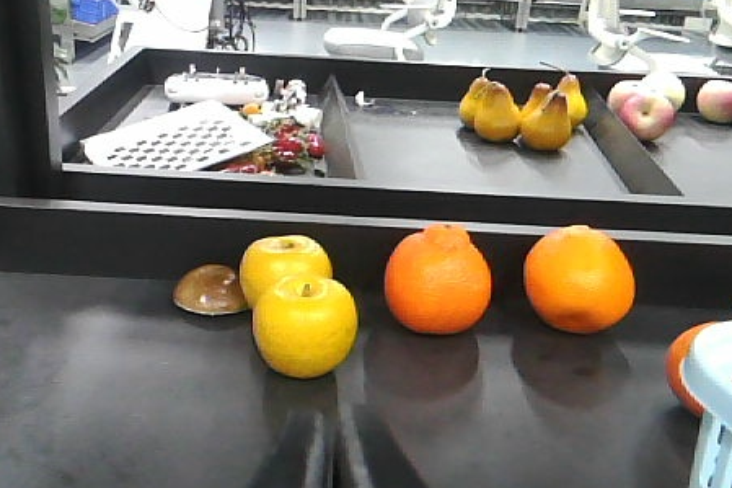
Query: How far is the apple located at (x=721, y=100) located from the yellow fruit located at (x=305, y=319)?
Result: about 44.5 in
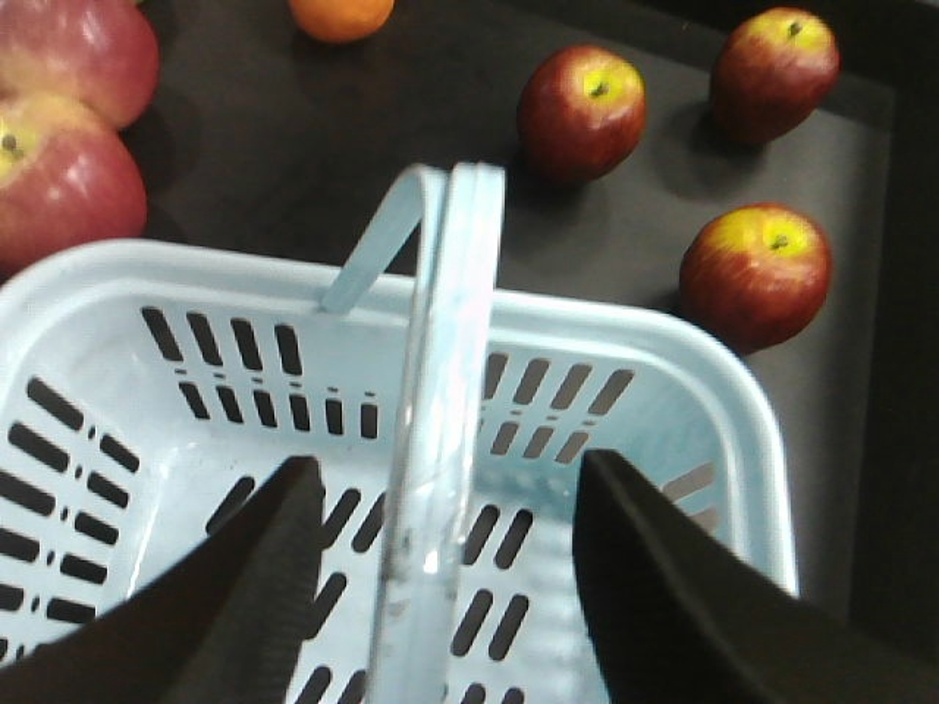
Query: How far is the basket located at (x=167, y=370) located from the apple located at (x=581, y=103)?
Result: about 10.5 in
